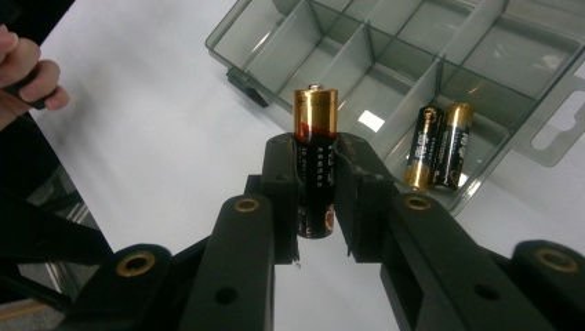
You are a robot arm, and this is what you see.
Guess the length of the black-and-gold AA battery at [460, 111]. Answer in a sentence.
The length of the black-and-gold AA battery at [460, 111] is about 4.8 cm.

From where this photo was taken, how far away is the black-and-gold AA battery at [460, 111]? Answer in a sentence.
From the lens, the black-and-gold AA battery at [460, 111] is about 16.6 cm away.

